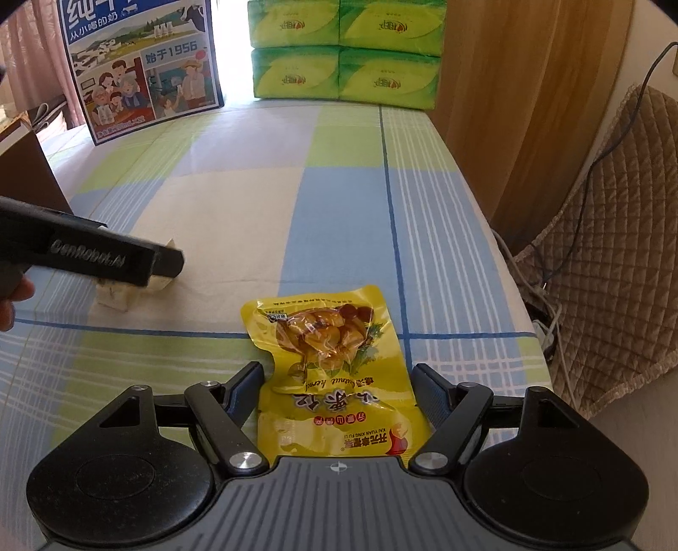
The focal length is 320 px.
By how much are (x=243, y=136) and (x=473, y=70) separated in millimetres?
413

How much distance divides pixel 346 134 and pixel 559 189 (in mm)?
607

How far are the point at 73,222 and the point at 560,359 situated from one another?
2.316 ft

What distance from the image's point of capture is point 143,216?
241 millimetres

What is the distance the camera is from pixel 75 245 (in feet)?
0.356

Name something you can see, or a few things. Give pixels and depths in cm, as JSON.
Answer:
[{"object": "holder", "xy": [115, 295], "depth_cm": 17.1}, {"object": "yellow snack pouch", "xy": [331, 360], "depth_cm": 13.9}]

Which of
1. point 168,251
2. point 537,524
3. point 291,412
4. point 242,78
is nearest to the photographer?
point 537,524

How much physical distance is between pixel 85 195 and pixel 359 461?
397 millimetres

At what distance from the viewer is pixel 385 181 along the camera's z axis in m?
0.268

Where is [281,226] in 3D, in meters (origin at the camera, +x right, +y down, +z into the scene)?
(-0.044, -0.049, 0.231)

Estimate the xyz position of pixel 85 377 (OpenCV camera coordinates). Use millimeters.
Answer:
(-167, 57, 152)

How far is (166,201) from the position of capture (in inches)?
9.94

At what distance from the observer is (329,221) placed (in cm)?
23.5

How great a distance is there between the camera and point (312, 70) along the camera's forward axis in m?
0.354

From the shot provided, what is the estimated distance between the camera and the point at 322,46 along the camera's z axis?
32.5cm

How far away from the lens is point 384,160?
0.956ft

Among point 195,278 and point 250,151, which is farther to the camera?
point 250,151
